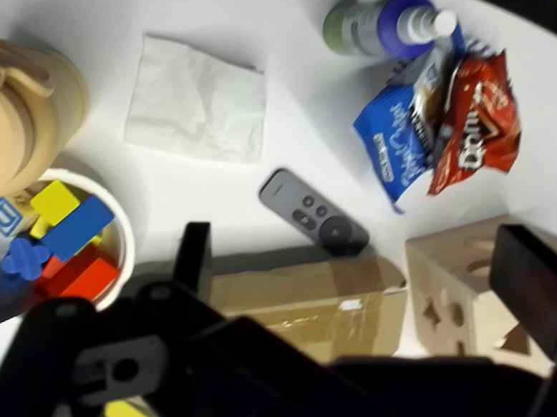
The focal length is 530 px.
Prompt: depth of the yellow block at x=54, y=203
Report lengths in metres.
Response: 0.457 m.

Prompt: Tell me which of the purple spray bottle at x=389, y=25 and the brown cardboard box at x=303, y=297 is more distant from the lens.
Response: The brown cardboard box.

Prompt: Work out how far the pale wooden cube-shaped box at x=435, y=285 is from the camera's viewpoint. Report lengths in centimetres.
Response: 56.7 cm.

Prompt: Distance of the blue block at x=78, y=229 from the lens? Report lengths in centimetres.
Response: 46.3 cm.

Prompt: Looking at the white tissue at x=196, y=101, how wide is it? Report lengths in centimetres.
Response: 13.1 cm.

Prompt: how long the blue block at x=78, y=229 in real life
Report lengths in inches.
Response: 2.4 in.

